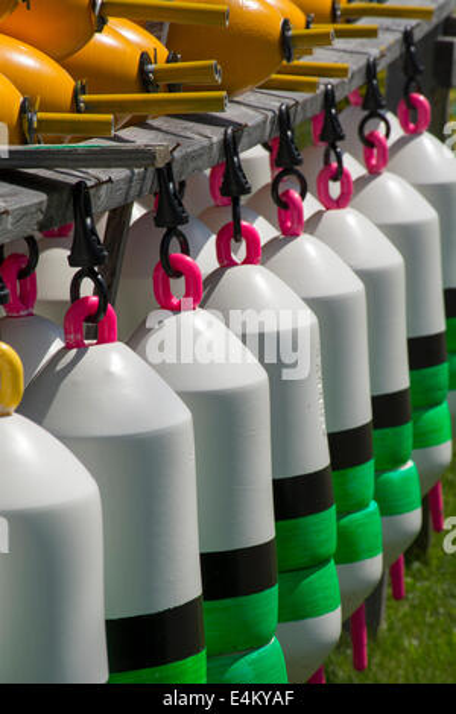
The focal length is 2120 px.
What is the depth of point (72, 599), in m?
1.907
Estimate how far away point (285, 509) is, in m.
2.457
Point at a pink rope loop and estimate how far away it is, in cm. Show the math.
Location: (190, 284)
Endpoints: (175, 312), (180, 252)
Apparent size = sqrt((180 - 175)**2 + (312 - 252)**2) = 60 px
Real size ~ 6.3 cm
Distance = focal length * real size / apparent size = 2120 * 6.3 / 60 = 222.6 cm
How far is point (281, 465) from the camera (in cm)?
242.2
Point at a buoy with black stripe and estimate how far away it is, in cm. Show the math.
Location: (289, 447)
Endpoints: (253, 228), (321, 661)
Apparent size = sqrt((321 - 253)**2 + (661 - 228)**2) = 438 px
Real size ~ 50.3 cm
Distance = focal length * real size / apparent size = 2120 * 50.3 / 438 = 243.5 cm
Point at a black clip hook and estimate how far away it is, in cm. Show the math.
Location: (373, 104)
Endpoints: (373, 58), (373, 148)
Apparent size = 148 - 58 = 90 px
Real size ~ 12.7 cm
Distance = focal length * real size / apparent size = 2120 * 12.7 / 90 = 299.2 cm
